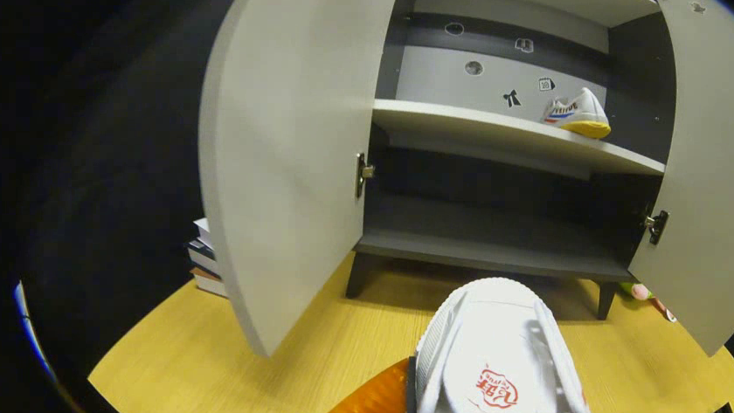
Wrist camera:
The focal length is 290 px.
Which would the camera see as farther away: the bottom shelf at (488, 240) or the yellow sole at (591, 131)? The bottom shelf.
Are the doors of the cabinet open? Yes, the cabinet doors are open.
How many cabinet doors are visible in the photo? Two doors
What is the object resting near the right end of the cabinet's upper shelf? It is a white shoe with a yellow sole.
